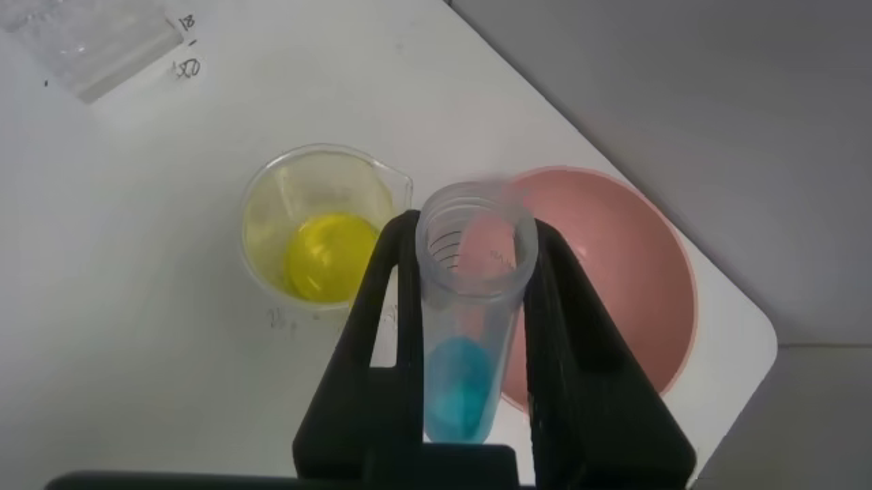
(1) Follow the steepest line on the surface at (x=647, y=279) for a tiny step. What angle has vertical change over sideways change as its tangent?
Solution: 64°
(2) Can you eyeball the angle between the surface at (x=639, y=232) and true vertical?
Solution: 25°
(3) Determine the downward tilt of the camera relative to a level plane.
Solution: 74°
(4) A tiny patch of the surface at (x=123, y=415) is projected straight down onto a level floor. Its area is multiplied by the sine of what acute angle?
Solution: 90°
